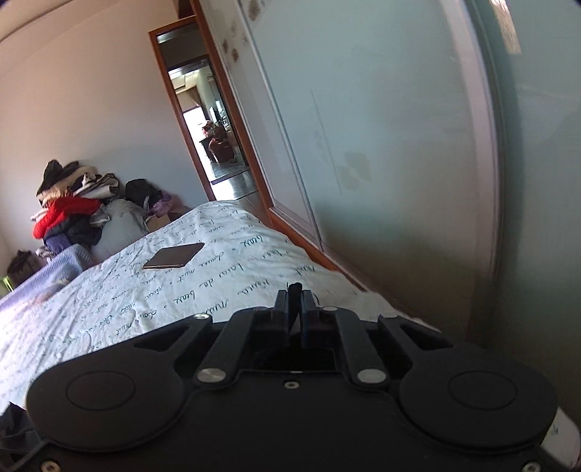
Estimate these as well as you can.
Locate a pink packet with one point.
No pink packet in this image
How far is the phone from where the picture was taken?
19.7 inches
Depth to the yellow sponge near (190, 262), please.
Can't see any yellow sponge
Do you see a bed anywhere? Yes or no?
Yes
